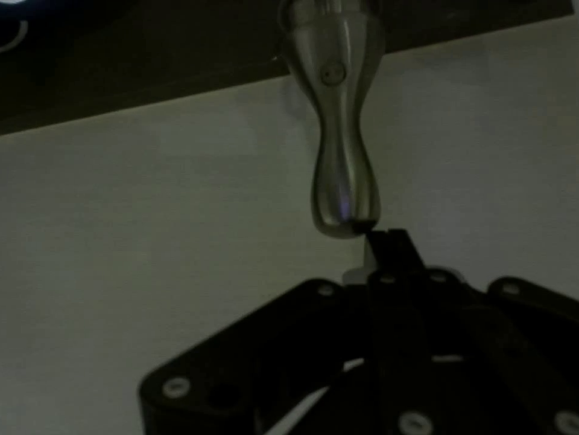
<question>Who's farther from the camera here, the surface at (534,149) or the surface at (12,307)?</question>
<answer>surface at (12,307)</answer>
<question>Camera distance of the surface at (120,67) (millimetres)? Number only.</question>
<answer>357</answer>
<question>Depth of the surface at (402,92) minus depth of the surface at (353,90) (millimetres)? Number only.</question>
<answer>119</answer>
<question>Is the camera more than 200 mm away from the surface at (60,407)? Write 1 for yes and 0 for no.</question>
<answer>1</answer>
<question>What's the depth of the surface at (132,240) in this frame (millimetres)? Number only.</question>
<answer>349</answer>
